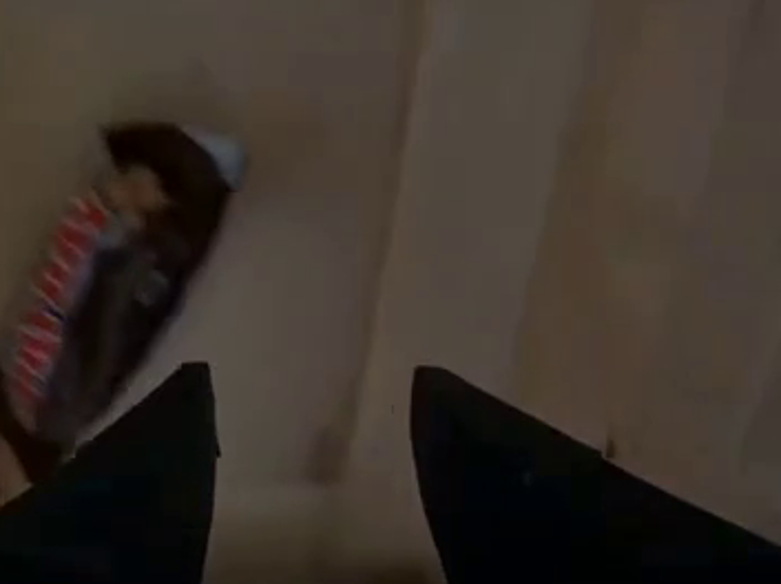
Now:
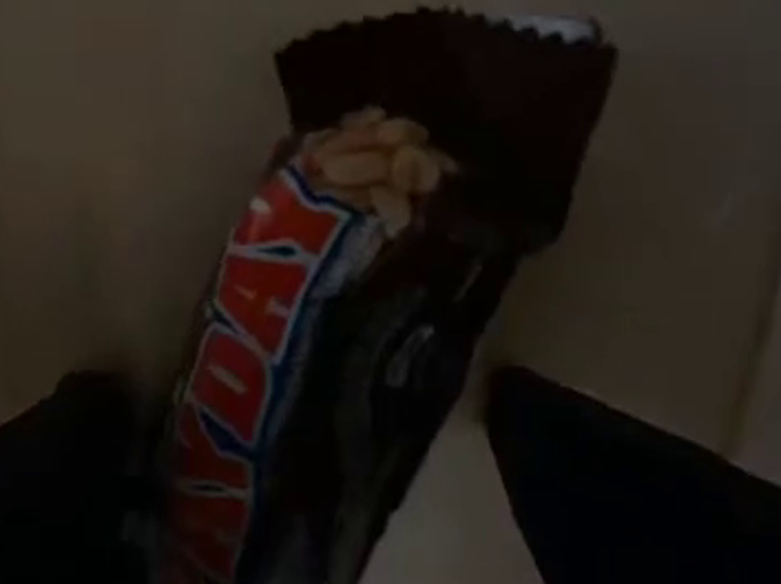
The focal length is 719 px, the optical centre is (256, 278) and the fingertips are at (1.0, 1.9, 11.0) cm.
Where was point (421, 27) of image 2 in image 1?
[168, 137]
